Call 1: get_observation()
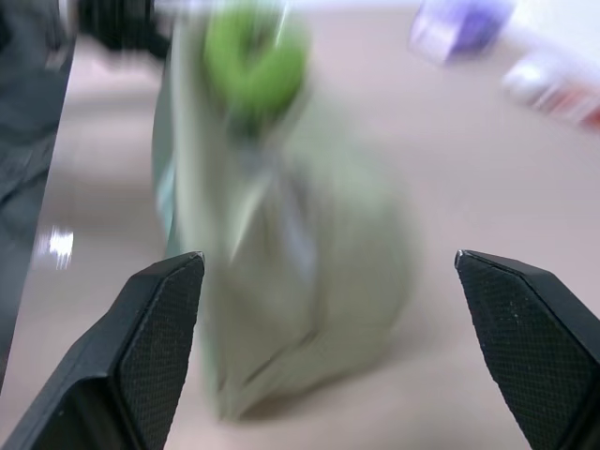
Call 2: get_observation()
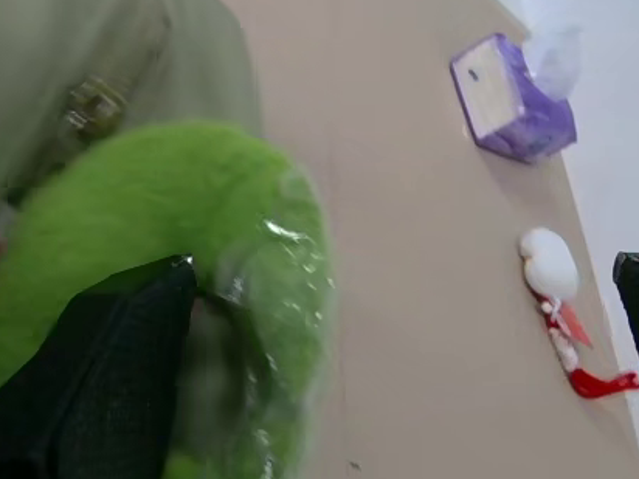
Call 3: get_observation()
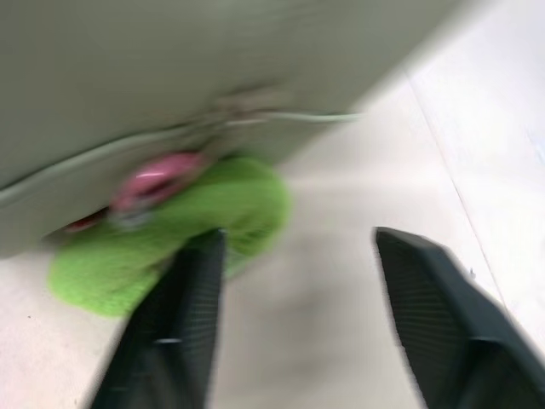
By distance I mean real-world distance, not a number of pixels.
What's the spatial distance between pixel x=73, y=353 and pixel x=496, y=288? The segment joining pixel x=73, y=353 and pixel x=496, y=288 has a length of 0.206 m.
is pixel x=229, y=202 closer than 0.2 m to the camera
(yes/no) yes
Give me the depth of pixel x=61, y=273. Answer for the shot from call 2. Pixel x=61, y=273 is at a depth of 0.097 m.
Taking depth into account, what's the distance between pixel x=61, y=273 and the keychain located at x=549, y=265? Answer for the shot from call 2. The distance of pixel x=61, y=273 from the keychain located at x=549, y=265 is about 0.466 m.
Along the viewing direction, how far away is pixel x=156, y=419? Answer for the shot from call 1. From the look of it, pixel x=156, y=419 is 0.069 m from the camera.
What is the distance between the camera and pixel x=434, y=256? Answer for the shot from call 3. The scene depth at pixel x=434, y=256 is 0.076 m.
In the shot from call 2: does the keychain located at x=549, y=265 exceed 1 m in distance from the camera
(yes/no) no
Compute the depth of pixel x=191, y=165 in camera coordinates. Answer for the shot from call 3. The depth of pixel x=191, y=165 is 0.082 m.
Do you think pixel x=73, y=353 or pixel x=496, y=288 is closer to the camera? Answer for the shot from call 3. Checking pixel x=73, y=353 against pixel x=496, y=288, the one with less depth is pixel x=73, y=353.
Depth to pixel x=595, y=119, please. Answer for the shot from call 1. Pixel x=595, y=119 sits 0.472 m from the camera.
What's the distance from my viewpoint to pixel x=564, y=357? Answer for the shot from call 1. Looking through the camera, pixel x=564, y=357 is about 0.063 m away.
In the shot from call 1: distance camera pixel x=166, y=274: Looking through the camera, pixel x=166, y=274 is about 0.079 m away.
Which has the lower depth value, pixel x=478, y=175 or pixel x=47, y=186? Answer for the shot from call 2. In the comparison between pixel x=478, y=175 and pixel x=47, y=186, the closer to the camera is pixel x=47, y=186.
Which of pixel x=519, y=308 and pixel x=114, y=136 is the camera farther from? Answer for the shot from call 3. Between pixel x=519, y=308 and pixel x=114, y=136, the greater distance from the camera belongs to pixel x=519, y=308.
